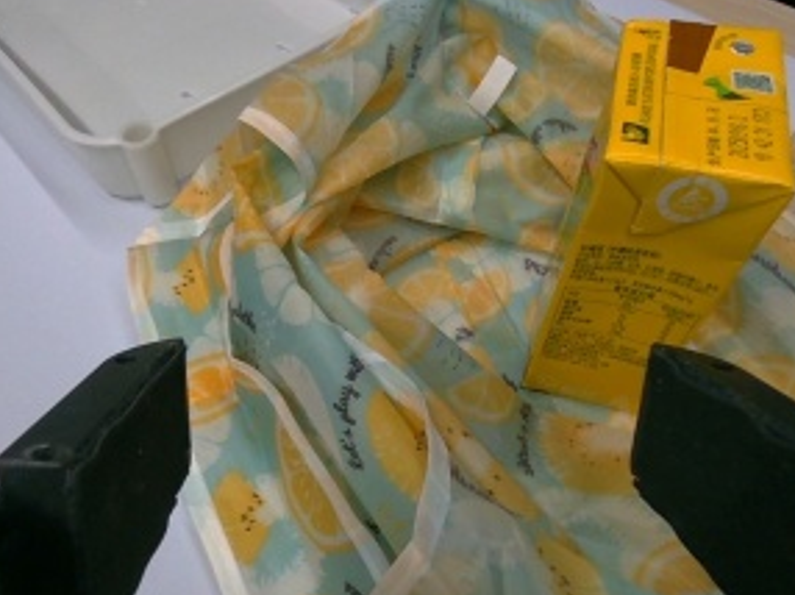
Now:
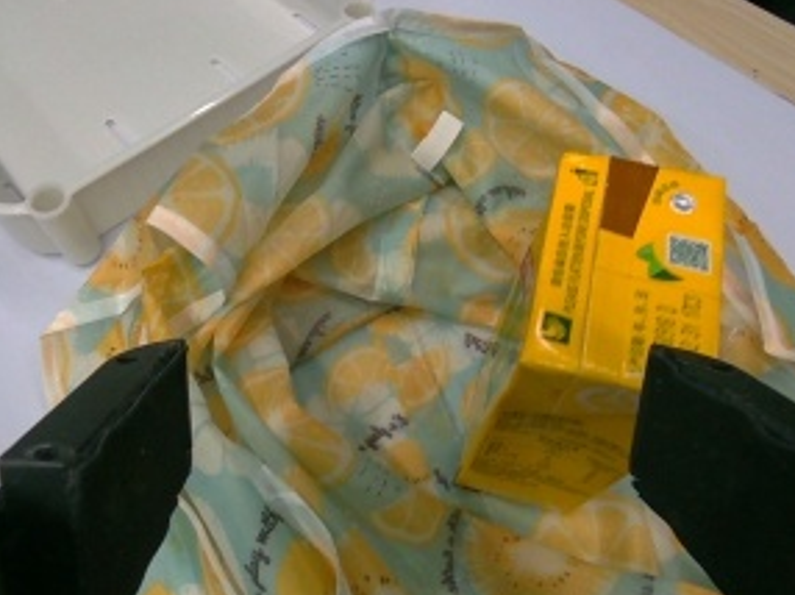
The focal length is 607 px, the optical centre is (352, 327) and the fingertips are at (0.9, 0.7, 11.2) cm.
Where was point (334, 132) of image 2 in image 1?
[401, 67]
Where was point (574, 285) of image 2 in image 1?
[648, 105]
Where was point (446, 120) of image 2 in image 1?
[501, 64]
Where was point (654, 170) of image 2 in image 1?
[712, 28]
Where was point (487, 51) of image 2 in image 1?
[538, 1]
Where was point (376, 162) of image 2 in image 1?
[438, 98]
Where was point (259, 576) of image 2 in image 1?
[349, 411]
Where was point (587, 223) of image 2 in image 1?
[654, 66]
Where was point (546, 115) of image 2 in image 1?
[594, 52]
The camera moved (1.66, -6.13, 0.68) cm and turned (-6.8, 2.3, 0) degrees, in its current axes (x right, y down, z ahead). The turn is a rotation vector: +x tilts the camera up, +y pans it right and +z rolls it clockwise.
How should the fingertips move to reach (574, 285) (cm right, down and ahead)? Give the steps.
Match in image 1: (648, 105)
Lens distortion: small
With the camera's turn undone = (648, 105) rotated by (6.8, -2.3, 0) degrees = (633, 24)
Disparity in y = 24 − 285 = -261 px
Pixels from centre = 24 − 327 = -303 px
Depth = (focal length × move down − pixels from centre × move ahead) ÷ disparity = (607 × (-6.13) − (-303) × 0.68) ÷ (-261) = (-3720.91 − (-206.04)) ÷ (-261) = -3514.87 ÷ (-261) = 13.5 cm
Right of the camera = (x − centre x) × depth ÷ focal length = (574 − 352) × 13.5 ÷ 607 = 4.9 cm
Down from the camera = (y − centre y) × depth ÷ focal length = (285 − 327) × 13.5 ÷ 607 = -0.9 cm
From the fingertips = (right, down, depth) − fingertips = (4.9, -0.9, 13.5) − (0.9, 0.7, 11.2) = (4.0, -1.6, 2.3) cm
If I closed now, would that point be between the fingertips? no
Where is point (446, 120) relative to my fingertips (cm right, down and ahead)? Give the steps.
Match in image 1: (501, 64)
Lens distortion: small
With the camera's turn undone = (501, 64) rotated by (6.8, -2.3, 0) degrees = (484, -24)
Disparity in y = -24 − 120 = -144 px
Pixels from centre = -24 − 327 = -351 px
Depth = (focal length × move down − pixels from centre × move ahead) ÷ disparity = (607 × (-6.13) − (-351) × 0.68) ÷ (-144) = (-3720.91 − (-238.68)) ÷ (-144) = -3482.23 ÷ (-144) = 24.2 cm
Right of the camera = (x − centre x) × depth ÷ focal length = (446 − 352) × 24.2 ÷ 607 = 3.7 cm
Down from the camera = (y − centre y) × depth ÷ focal length = (120 − 327) × 24.2 ÷ 607 = -8.3 cm
From the fingertips = (right, down, depth) − fingertips = (3.7, -8.3, 24.2) − (0.9, 0.7, 11.2) = (2.8, -9.0, 13.0) cm
If I closed now, would that point be between the fingertips? no
